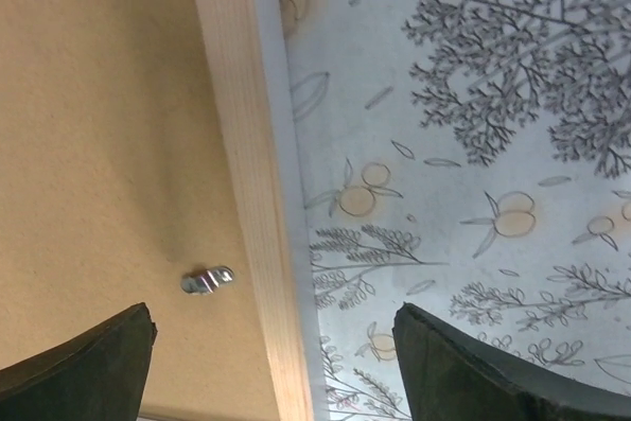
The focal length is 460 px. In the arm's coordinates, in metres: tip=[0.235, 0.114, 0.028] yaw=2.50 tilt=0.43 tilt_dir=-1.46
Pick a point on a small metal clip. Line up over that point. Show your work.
Small metal clip: pixel (203, 282)
Spot straight below the gripper: (279, 300)
Gap right in the picture ≈ -0.032 m
Gap up in the picture ≈ -0.004 m
Picture right, in the arm's axes = (cos(yaw), sin(yaw)) = (cos(2.50), sin(2.50)) = (-0.801, 0.598)
Picture up, in the arm's axes = (-sin(yaw), cos(yaw)) = (-0.598, -0.801)
Move = gap right × picture right + gap up × picture up = -0.032 × (-0.801, 0.598) + (-0.004) × (-0.598, -0.801) = (0.028, -0.016) m
Goal = tip + move = (0.235, 0.114) + (0.028, -0.016) = (0.263, 0.098) m
Distance to move = √(0.028² + (-0.016)²) = 0.032 m
Lined up before moving (within 0.02 m)? 0.032 ≥ 0.02, so no
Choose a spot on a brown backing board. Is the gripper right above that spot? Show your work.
Brown backing board: pixel (28, 205)
Spot straight below the gripper: (279, 300)
Gap right in the picture ≈ -0.107 m
Gap up in the picture ≈ 0.016 m
Picture right, in the arm's axes = (cos(yaw), sin(yaw)) = (cos(2.50), sin(2.50)) = (-0.801, 0.598)
Picture up, in the arm's axes = (-sin(yaw), cos(yaw)) = (-0.598, -0.801)
Move = gap right × picture right + gap up × picture up = -0.107 × (-0.801, 0.598) + 0.016 × (-0.598, -0.801) = (0.076, -0.077) m
Goal = tip + move = (0.235, 0.114) + (0.076, -0.077) = (0.311, 0.037) m
Distance to move = √(0.076² + (-0.077)²) = 0.108 m
Lined up (within 0.02 m)? 0.108 ≥ 0.02, so no
